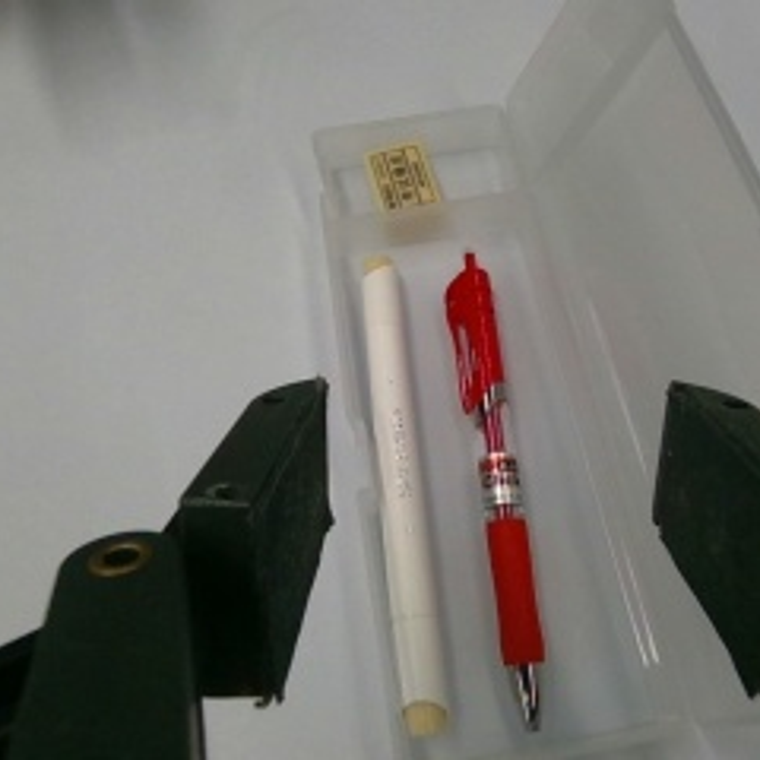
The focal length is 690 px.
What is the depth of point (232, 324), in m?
0.239
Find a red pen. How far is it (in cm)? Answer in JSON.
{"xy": [495, 489], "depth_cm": 19.8}
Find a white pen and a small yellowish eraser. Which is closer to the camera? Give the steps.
White pen: pixel (400, 476), depth ≈ 20.6 cm
Small yellowish eraser: pixel (397, 172), depth ≈ 24.8 cm
Compare the depths: 20.6 < 24.8
Closer: white pen
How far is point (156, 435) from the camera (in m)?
0.222
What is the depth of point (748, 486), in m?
0.078
